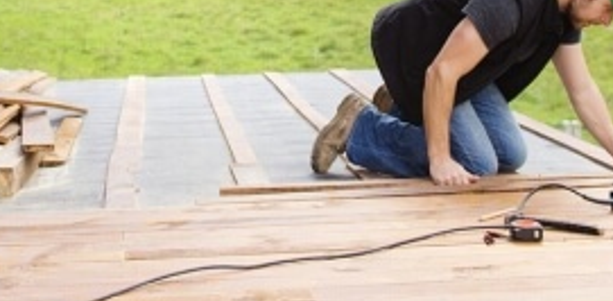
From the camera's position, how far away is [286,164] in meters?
4.76

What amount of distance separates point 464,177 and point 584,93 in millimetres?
516

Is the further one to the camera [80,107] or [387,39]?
[80,107]

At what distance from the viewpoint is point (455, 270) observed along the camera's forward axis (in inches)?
116

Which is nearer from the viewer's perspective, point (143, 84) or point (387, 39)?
point (387, 39)

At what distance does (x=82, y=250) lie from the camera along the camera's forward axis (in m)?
3.22

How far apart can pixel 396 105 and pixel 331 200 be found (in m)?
0.64

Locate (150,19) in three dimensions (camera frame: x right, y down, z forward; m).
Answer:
(-3.16, -2.67, 24.49)

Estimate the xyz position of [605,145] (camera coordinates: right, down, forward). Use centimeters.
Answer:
(103, -1, 411)

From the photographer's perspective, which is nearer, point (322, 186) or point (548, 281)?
point (548, 281)

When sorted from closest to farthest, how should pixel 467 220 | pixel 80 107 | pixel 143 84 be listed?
pixel 467 220 < pixel 80 107 < pixel 143 84

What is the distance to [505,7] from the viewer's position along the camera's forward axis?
3.66m

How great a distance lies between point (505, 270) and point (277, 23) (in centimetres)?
2013

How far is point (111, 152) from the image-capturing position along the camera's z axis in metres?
4.91

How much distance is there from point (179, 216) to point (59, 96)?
11.9 feet

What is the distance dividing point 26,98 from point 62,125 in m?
0.20

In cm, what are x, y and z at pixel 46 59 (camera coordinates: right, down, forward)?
(-433, -152, 2028)

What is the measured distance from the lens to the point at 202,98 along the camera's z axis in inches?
273

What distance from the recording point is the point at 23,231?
3430 millimetres

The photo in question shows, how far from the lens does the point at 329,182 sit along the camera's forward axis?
4.17 meters

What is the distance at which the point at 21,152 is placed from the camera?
4457mm

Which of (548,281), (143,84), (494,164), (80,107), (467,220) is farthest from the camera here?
(143,84)

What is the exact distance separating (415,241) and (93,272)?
2.77 feet
